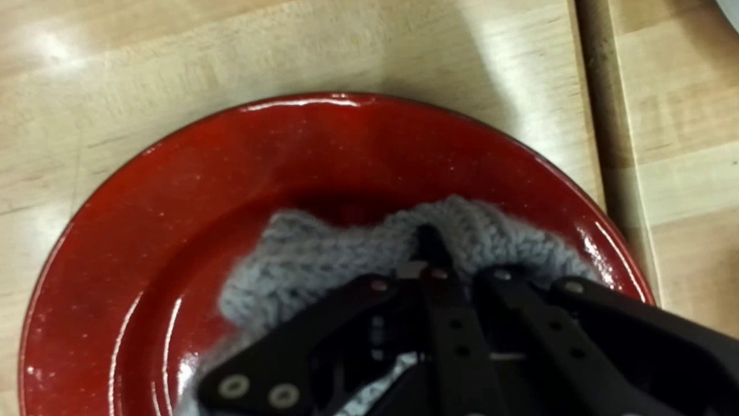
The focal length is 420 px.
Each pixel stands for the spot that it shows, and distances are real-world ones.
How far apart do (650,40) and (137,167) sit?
0.199 m

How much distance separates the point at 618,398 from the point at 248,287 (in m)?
0.112

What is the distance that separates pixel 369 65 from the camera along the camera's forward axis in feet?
0.550

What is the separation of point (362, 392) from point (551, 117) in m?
0.127

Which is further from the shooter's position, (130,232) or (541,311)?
(130,232)

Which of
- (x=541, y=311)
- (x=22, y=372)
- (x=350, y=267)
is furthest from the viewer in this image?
(x=22, y=372)

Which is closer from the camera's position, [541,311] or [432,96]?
[541,311]

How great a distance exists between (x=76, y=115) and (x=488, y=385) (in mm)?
186

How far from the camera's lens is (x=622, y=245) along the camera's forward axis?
0.152 meters

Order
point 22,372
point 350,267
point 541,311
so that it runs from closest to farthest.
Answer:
point 541,311, point 350,267, point 22,372

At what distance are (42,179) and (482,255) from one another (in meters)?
0.182

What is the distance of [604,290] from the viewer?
4.65 inches

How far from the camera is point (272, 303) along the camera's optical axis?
143 mm

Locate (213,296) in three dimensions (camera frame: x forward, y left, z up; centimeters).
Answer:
(17.8, 6.6, -3.7)

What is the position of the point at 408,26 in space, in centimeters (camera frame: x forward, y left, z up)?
(16.5, -1.5, 7.1)

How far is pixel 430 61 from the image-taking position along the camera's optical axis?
167mm

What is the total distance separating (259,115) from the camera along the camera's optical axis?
0.488 ft

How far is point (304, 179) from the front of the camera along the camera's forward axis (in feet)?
0.532

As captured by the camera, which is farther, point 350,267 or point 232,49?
point 232,49

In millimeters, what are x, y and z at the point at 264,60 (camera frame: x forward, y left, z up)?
(168, 42, 58)

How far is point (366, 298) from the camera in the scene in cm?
11.2

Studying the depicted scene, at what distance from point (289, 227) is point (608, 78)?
0.458ft

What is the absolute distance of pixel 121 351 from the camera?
175 mm
